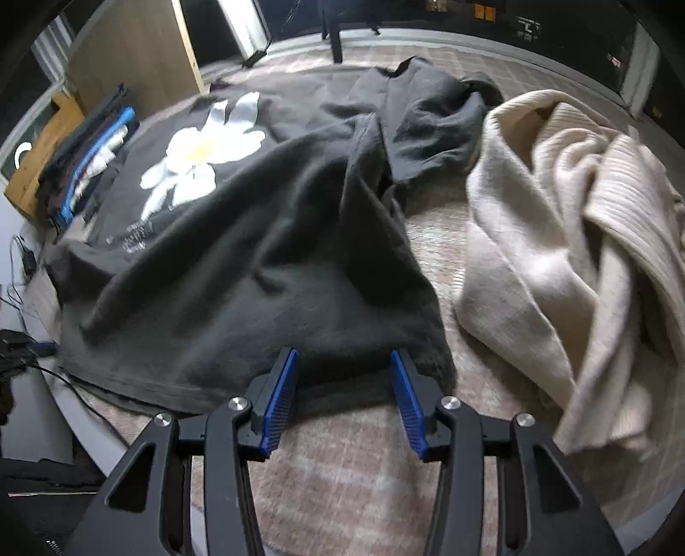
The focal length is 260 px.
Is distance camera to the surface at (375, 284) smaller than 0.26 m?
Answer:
yes
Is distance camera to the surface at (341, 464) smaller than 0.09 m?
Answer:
no
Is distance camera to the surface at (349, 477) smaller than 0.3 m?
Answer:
yes
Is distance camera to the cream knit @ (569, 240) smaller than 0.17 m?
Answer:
yes
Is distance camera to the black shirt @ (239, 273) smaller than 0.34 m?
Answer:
yes
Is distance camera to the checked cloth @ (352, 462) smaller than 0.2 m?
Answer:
yes
